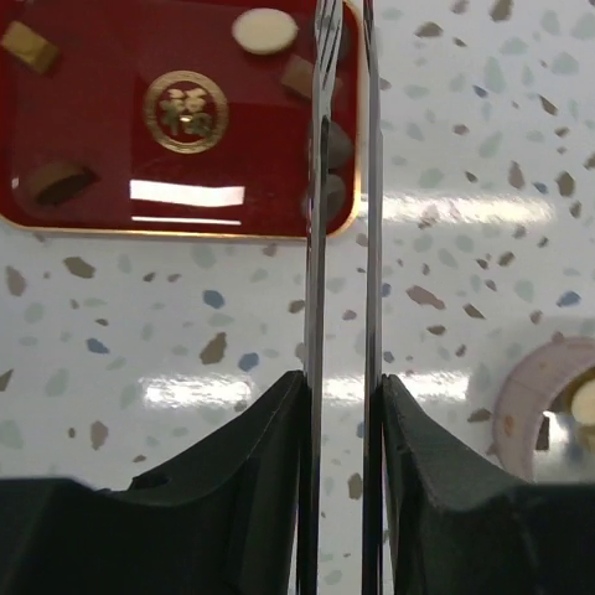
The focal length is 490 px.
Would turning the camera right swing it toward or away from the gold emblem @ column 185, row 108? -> away from
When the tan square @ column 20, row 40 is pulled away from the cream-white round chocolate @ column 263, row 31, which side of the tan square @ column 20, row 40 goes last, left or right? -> right
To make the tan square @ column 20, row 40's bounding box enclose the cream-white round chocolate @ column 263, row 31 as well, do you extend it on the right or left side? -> right
